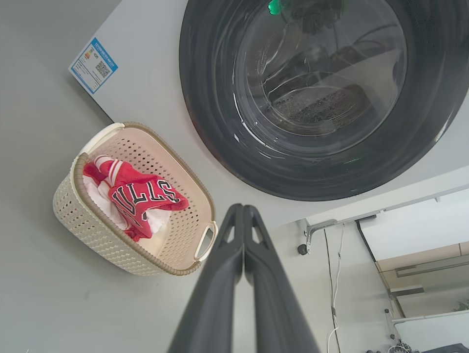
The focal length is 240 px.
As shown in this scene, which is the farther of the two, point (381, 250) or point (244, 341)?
point (381, 250)

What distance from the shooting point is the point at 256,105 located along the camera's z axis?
48.9cm

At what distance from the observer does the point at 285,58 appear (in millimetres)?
444

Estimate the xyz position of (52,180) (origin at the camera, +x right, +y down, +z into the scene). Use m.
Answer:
(-0.325, 0.007, 0.441)

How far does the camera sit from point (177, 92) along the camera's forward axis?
0.480 m

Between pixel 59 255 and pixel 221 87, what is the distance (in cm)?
39.2

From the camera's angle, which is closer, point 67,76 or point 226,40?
point 226,40

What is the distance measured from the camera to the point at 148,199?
16.01 inches

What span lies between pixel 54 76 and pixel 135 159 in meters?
0.250

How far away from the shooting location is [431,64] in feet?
1.070

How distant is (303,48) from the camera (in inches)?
16.77

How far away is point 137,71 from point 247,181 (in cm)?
31.0

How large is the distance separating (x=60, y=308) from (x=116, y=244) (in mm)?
140

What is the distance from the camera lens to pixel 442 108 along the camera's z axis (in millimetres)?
329

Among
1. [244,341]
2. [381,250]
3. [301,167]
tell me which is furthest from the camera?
[381,250]

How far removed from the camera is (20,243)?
0.371 metres

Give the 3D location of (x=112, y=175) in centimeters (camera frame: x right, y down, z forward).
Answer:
(-20.9, 0.0, 42.6)
